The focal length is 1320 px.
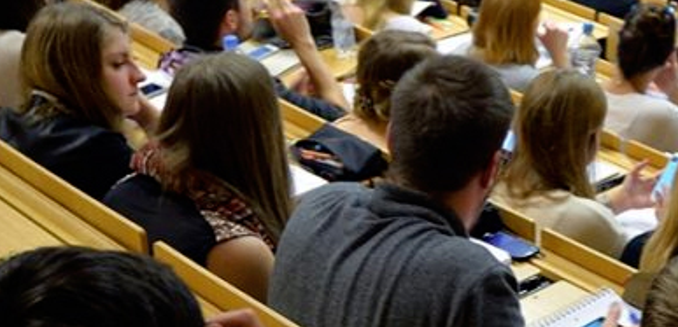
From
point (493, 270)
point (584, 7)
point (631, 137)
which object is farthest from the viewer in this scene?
point (584, 7)

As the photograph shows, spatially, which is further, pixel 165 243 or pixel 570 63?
pixel 570 63

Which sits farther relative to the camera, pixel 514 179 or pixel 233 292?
pixel 514 179

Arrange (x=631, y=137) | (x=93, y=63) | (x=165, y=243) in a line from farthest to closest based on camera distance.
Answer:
(x=631, y=137), (x=93, y=63), (x=165, y=243)

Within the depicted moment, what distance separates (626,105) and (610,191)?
707mm

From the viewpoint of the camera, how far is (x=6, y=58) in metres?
3.66

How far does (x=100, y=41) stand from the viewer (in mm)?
3317

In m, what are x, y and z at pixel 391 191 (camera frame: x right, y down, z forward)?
(0.10, 0.05, 2.45)

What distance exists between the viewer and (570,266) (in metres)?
3.28

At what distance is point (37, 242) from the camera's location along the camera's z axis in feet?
9.51

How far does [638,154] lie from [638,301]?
1.50 meters

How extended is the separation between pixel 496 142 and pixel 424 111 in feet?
0.49

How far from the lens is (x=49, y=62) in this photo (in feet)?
10.9

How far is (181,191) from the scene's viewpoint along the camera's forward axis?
9.66ft

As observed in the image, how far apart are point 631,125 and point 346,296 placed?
253cm

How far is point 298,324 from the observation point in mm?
2547

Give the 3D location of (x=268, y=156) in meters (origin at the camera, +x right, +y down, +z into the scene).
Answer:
(-0.16, -0.02, 2.98)

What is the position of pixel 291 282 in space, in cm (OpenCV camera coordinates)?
(-9, 23, 254)

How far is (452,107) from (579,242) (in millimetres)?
1143

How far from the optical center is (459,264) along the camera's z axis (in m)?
2.25

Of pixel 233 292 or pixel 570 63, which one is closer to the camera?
pixel 233 292

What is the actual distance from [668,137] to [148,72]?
1838 mm

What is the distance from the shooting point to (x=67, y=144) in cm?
331
